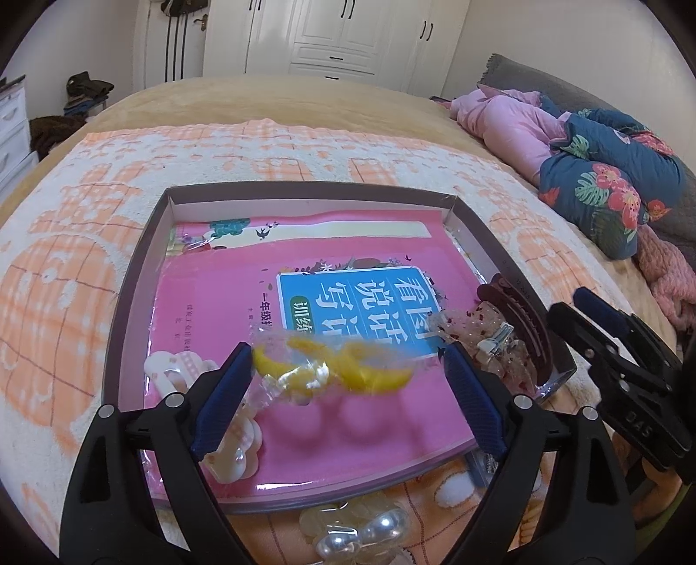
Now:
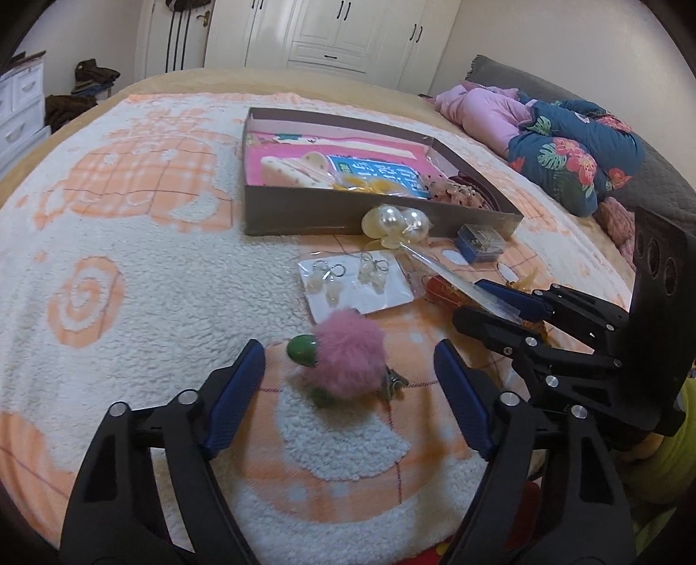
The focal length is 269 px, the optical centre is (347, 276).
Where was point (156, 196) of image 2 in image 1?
[55, 390]
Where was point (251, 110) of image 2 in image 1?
[168, 191]
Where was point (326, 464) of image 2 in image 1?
out of view
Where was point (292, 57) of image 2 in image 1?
[295, 60]
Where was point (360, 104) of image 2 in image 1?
[360, 123]
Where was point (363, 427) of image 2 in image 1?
out of view
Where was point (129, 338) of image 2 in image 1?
out of view
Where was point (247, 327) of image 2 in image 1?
out of view
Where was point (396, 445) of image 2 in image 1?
out of view
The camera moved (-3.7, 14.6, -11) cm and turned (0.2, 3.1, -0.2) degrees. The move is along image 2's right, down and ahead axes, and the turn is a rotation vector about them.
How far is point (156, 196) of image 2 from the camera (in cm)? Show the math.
In image 1: (55, 390)
Lens distortion: too large to triangulate
Estimated depth ≈ 18.0 cm
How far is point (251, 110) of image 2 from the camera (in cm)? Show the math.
In image 1: (168, 191)
Lens distortion: too large to triangulate
Estimated depth ≈ 28.5 cm
